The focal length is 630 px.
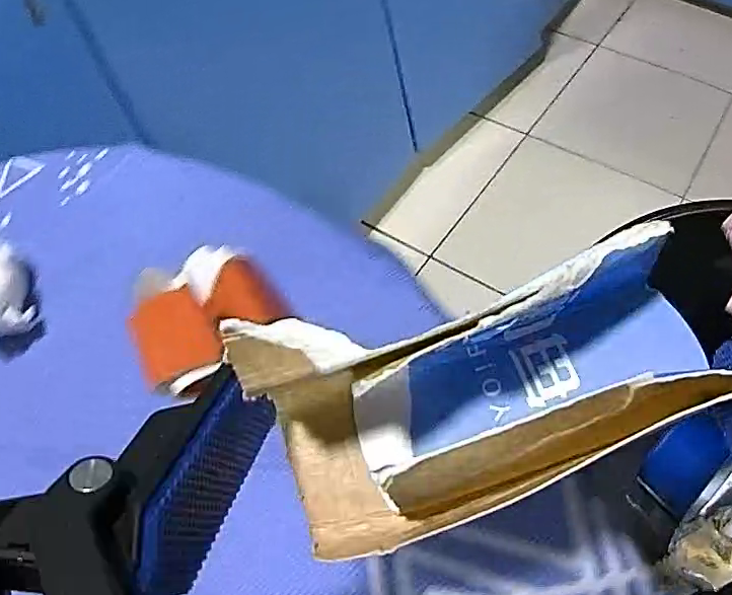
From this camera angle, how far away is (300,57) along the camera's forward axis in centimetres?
69.3

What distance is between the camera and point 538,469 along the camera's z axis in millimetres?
98

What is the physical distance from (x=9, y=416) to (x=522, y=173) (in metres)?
0.908

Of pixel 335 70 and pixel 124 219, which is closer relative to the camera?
pixel 124 219

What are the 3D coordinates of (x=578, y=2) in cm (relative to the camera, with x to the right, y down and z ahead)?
(45.8, -65.1, 121.6)

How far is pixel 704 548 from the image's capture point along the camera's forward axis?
396mm

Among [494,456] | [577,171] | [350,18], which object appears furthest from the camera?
[577,171]

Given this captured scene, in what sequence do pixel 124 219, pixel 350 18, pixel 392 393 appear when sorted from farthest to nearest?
pixel 350 18 > pixel 124 219 > pixel 392 393

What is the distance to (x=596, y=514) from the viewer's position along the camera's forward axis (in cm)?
17.3

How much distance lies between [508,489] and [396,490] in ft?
0.060

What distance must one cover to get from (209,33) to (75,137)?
0.565ft

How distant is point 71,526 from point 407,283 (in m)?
0.173

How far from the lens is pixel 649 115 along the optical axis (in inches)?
39.77

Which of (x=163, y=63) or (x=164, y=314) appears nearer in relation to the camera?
(x=164, y=314)

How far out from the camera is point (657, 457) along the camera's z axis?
42.3 cm

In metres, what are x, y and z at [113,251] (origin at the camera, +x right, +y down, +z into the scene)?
(-0.117, -0.017, 0.272)

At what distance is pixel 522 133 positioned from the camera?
1047 mm

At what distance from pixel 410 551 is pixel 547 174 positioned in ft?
2.967

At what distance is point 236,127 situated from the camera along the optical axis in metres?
0.674

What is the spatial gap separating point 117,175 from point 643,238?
0.269 meters

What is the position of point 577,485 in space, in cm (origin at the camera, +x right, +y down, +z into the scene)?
(6.2, 6.0, 17.9)

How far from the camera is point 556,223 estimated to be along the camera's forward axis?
3.081ft

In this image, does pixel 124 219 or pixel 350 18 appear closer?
pixel 124 219
